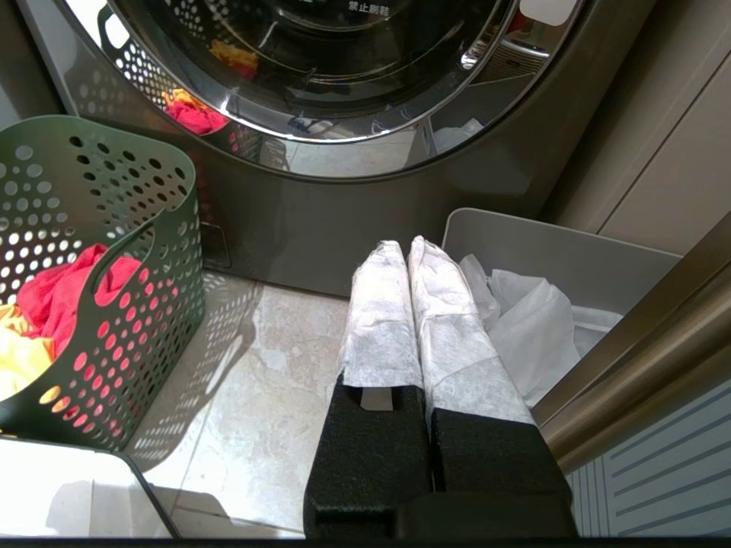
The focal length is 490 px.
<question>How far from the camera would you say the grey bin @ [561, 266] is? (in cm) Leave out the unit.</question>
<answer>67.7</answer>
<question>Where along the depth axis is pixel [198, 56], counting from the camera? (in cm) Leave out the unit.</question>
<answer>54.5</answer>
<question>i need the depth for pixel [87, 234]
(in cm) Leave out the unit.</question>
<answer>78.5</answer>
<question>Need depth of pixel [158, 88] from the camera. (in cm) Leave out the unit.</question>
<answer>57.7</answer>
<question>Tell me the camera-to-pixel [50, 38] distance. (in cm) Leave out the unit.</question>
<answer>58.2</answer>
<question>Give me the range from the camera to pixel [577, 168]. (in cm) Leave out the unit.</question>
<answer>62.3</answer>
